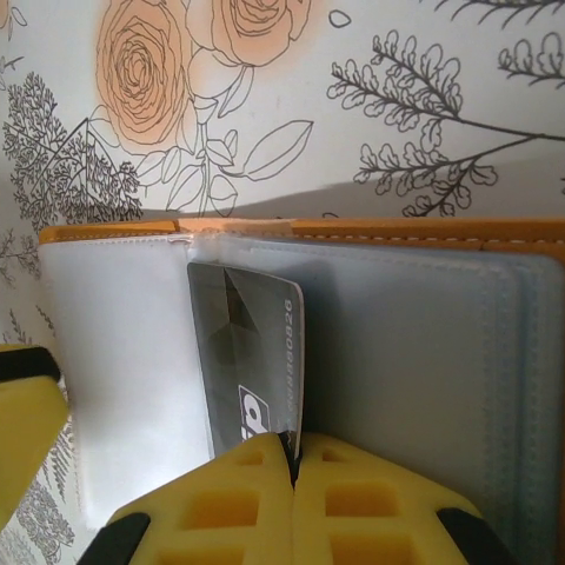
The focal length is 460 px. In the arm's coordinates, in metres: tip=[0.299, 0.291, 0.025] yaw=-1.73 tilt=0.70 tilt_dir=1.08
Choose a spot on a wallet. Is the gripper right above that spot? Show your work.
Wallet: pixel (117, 285)
Where the gripper would land: (325, 432)
Error right in the picture: about -0.076 m
Error up in the picture: about 0.024 m
Picture right, in the arm's axes = (cos(yaw), sin(yaw)) = (cos(-1.73), sin(-1.73)) = (-0.159, -0.987)
Picture up, in the arm's axes = (-sin(yaw), cos(yaw)) = (0.987, -0.159)
Move = error right * picture right + error up * picture up = -0.076 * (-0.159, -0.987) + 0.024 * (0.987, -0.159) = (0.036, 0.071) m
New position = tip + move = (0.299, 0.291) + (0.036, 0.071) = (0.335, 0.362) m
Length of the move = sqrt(0.036^2 + 0.071^2) = 0.080 m
Lined up (within 0.02 m)? 0.080 >= 0.02, so no
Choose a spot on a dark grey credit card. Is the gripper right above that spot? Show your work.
Dark grey credit card: pixel (248, 312)
Where the gripper would land: (325, 432)
Error right in the picture: about -0.015 m
Error up in the picture: about 0.027 m
Picture right, in the arm's axes = (cos(yaw), sin(yaw)) = (cos(-1.73), sin(-1.73)) = (-0.159, -0.987)
Picture up, in the arm's axes = (-sin(yaw), cos(yaw)) = (0.987, -0.159)
Move = error right * picture right + error up * picture up = -0.015 * (-0.159, -0.987) + 0.027 * (0.987, -0.159) = (0.029, 0.011) m
New position = tip + move = (0.299, 0.291) + (0.029, 0.011) = (0.328, 0.302) m
Length of the move = sqrt(0.029^2 + 0.011^2) = 0.031 m
Lined up (within 0.02 m)? 0.031 >= 0.02, so no
